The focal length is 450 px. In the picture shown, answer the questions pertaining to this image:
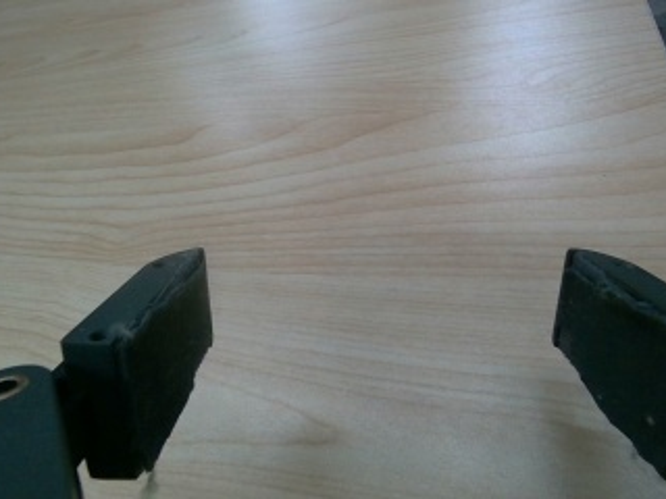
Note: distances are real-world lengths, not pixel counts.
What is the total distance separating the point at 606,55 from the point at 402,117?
89 mm

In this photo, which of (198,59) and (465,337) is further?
(198,59)

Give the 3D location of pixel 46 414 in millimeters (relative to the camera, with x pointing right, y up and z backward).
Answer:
(-36, -21, -57)

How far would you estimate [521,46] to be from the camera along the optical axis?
203 millimetres

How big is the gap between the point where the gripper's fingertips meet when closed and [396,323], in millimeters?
25

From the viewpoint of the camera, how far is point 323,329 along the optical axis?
136 mm

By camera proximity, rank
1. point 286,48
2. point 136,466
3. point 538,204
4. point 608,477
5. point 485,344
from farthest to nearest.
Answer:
point 286,48, point 538,204, point 485,344, point 608,477, point 136,466

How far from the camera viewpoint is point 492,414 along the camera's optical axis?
0.360ft

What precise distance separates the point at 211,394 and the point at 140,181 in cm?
11.6

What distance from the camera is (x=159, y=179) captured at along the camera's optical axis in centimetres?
20.4

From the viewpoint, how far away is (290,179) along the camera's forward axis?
0.18 meters

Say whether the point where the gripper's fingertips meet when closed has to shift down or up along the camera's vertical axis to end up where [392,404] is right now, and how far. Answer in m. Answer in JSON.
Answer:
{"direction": "down", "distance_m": 0.034}

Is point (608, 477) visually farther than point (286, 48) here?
No

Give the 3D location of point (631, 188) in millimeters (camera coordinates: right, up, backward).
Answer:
(95, 20, -140)

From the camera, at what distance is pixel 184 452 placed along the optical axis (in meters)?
0.12

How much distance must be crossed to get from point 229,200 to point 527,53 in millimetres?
146

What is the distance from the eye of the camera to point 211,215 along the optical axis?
181 millimetres

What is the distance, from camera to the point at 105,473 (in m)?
0.07

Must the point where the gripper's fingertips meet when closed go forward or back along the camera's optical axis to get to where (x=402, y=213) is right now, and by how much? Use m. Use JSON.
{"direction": "forward", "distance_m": 0.045}

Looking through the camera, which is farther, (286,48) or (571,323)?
(286,48)

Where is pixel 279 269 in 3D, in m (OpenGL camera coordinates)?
(-0.018, -0.007, -0.155)

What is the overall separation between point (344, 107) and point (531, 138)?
0.08 metres

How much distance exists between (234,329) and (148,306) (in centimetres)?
7.3

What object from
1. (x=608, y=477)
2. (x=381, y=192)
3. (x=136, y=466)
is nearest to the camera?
(x=136, y=466)

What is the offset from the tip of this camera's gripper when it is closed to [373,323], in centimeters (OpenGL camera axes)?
(0.0, -1.5, -2.1)

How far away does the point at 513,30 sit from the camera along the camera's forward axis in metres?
0.21

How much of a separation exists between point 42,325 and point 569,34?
24.8 cm
